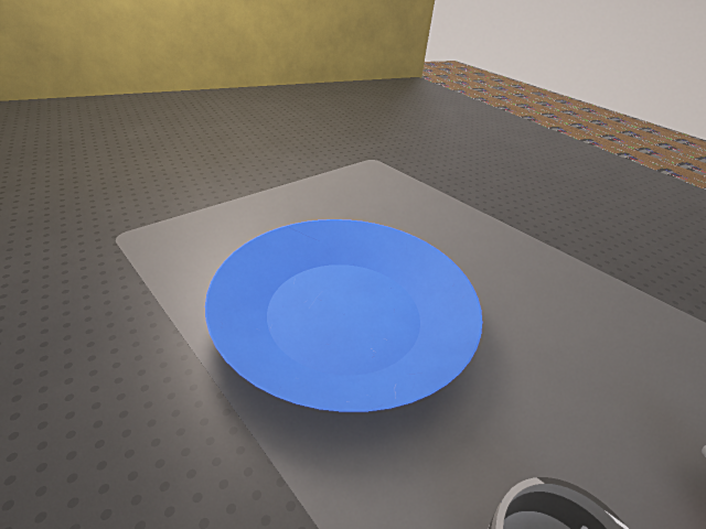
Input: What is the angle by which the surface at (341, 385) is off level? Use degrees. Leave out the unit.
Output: 30
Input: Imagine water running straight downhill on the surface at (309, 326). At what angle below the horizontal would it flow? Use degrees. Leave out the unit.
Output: 0
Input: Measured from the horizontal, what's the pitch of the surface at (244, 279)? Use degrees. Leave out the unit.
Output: 30
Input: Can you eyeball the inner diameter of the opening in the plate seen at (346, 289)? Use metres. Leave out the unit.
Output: 0.215
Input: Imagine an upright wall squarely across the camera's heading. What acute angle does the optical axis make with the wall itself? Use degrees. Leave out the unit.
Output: 52
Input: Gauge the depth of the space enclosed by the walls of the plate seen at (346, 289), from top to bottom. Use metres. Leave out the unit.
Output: 0.025
